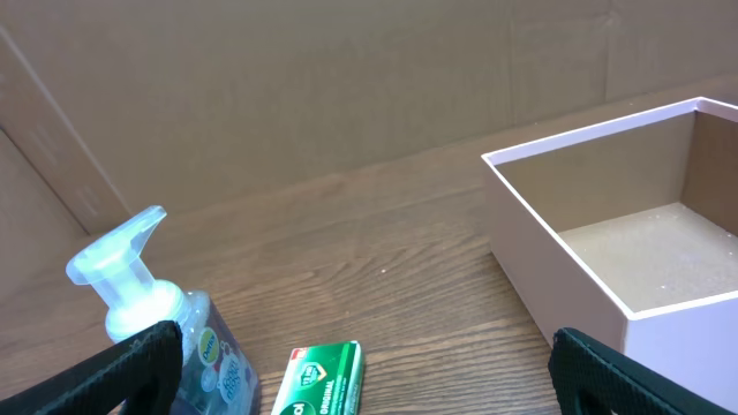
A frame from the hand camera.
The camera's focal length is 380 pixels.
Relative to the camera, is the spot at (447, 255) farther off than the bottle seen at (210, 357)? yep
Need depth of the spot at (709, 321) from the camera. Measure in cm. It's roughly 16.4 cm from the lens.
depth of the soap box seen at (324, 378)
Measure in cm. It's about 25.6 cm away.
